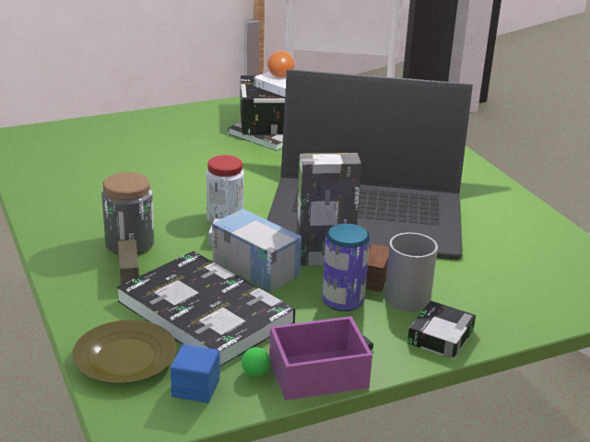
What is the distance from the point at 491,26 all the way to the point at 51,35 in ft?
6.695

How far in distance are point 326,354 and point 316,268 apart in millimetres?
235

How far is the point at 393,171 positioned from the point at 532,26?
4.337 meters

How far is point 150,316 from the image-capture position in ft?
4.543

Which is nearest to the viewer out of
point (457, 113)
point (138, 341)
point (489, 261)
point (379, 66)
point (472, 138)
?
point (138, 341)

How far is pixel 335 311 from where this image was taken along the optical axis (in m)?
1.432

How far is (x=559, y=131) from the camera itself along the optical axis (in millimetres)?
4358

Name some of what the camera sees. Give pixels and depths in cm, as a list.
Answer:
- can (345, 267): 139.0 cm
- bin (319, 347): 133.1 cm

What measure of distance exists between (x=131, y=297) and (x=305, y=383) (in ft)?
1.058

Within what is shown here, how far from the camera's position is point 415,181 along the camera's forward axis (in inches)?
69.50

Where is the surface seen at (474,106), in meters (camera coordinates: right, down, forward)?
(0.861, -0.551, 4.499)

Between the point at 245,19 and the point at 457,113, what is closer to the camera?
the point at 457,113

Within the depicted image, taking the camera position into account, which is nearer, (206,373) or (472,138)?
(206,373)

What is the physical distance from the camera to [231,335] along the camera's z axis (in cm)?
132.6

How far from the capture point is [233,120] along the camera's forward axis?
2058mm

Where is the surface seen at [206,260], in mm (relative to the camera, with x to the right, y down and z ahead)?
(-141, 63, 1499)

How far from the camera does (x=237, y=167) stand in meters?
1.597

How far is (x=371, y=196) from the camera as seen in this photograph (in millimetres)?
1738
